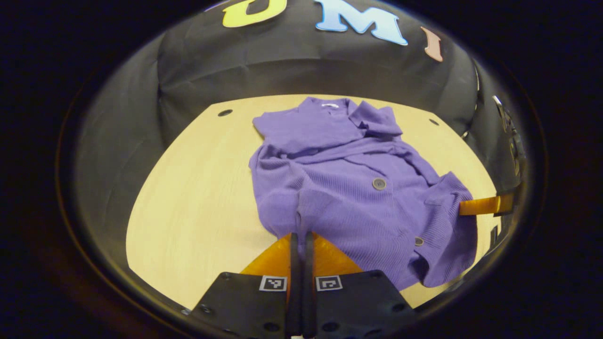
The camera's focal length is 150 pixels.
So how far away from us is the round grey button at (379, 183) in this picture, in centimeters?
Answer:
roughly 21.4 centimeters
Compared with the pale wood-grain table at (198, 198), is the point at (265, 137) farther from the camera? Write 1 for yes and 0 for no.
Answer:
1
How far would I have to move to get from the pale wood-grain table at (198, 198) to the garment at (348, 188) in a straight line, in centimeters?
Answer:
roughly 24.8 centimeters
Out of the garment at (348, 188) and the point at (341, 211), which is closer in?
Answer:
the point at (341, 211)
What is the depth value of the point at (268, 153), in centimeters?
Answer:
roughly 24.3 centimeters
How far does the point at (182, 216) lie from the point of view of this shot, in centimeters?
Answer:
roughly 18.7 centimeters
